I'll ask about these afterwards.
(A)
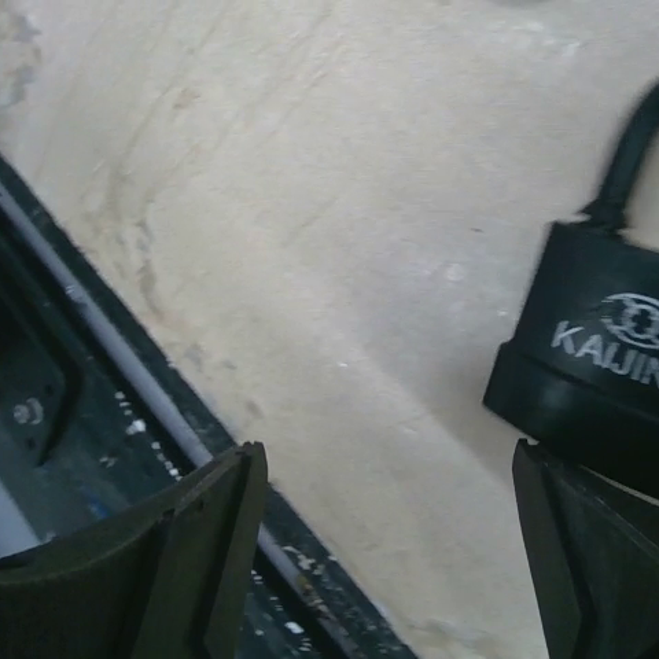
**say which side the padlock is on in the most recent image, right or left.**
right

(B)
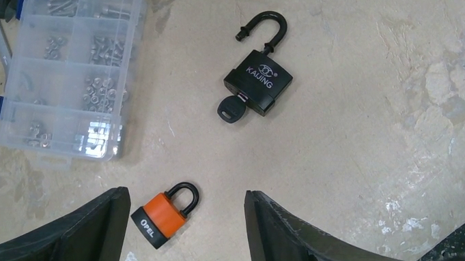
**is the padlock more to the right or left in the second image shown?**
left

